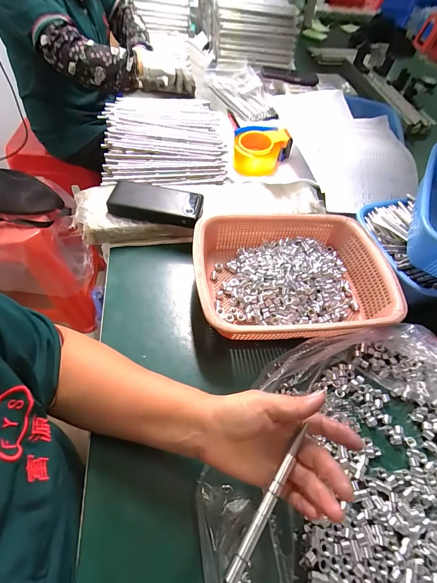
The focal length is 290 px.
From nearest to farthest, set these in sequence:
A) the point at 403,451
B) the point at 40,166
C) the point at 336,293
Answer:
the point at 403,451 < the point at 336,293 < the point at 40,166

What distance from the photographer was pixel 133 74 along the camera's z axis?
0.758 m

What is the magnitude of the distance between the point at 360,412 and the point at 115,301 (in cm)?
37.8

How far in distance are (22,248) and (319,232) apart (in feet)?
2.597

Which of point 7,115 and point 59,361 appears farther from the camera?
point 7,115

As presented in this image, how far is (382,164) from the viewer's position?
24.70 inches

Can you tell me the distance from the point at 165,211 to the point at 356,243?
1.073ft

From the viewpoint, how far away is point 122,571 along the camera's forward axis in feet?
0.936

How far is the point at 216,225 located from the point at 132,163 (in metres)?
0.233

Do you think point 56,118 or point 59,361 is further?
point 56,118

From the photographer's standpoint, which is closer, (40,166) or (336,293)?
(336,293)

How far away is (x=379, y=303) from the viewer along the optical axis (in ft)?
1.465

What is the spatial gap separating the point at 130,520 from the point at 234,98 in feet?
3.148

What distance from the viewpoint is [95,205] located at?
48.6 cm

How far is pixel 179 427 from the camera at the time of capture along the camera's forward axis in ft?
0.939

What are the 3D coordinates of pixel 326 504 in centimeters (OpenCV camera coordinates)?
(8.9, 17.4, 24.1)

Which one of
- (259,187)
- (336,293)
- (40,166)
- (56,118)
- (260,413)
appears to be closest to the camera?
(260,413)

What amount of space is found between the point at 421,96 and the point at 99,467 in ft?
3.978

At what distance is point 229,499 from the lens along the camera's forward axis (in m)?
0.323

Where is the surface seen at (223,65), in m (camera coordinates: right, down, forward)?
(0.015, -0.689, 0.896)

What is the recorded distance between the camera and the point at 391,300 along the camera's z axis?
0.426 metres

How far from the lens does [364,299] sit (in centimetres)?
47.3

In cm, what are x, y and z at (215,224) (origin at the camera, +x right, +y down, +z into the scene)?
(-0.5, -10.8, 47.8)
